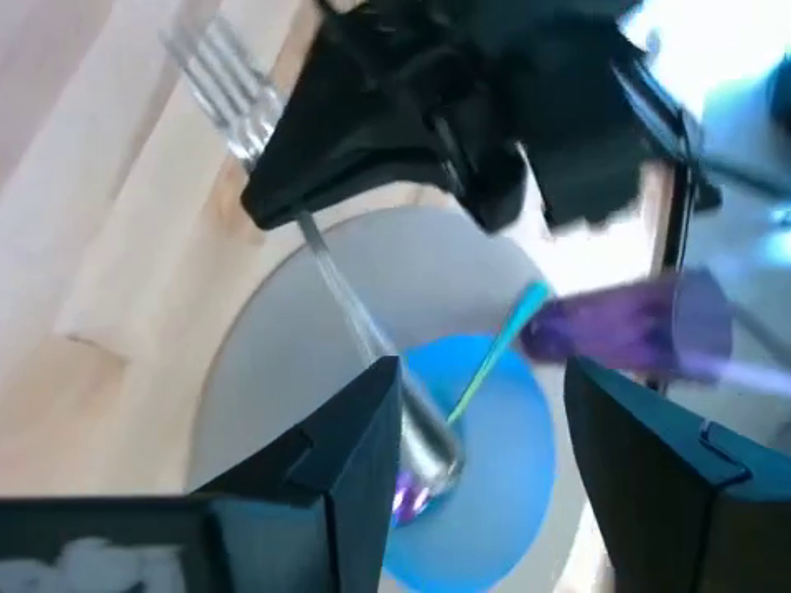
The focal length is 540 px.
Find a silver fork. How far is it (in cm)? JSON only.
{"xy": [234, 91], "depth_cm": 34.8}
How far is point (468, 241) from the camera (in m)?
0.463
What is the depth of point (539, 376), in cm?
50.0
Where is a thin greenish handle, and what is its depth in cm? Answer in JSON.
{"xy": [538, 290], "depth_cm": 37.8}
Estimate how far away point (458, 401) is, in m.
0.389
